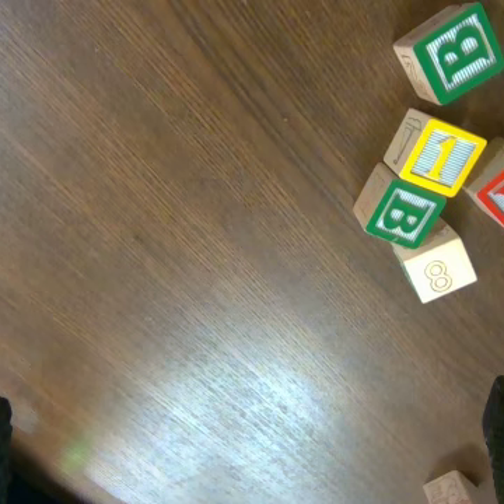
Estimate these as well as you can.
required jaw opening for the yellow-faced cube at (433,153) - 1.5 in
